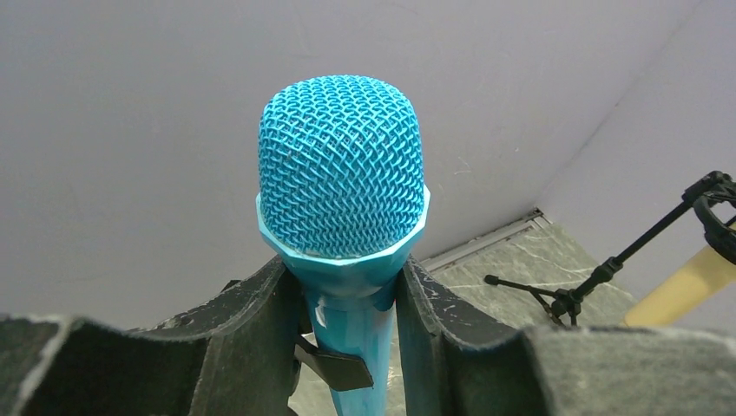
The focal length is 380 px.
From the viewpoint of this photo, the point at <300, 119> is 8.6cm away.
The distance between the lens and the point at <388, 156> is 8.7cm.
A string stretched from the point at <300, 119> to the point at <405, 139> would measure 2.5cm.
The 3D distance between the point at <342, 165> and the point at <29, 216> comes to 25.4cm.
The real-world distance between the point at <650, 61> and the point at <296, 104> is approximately 67.8cm.
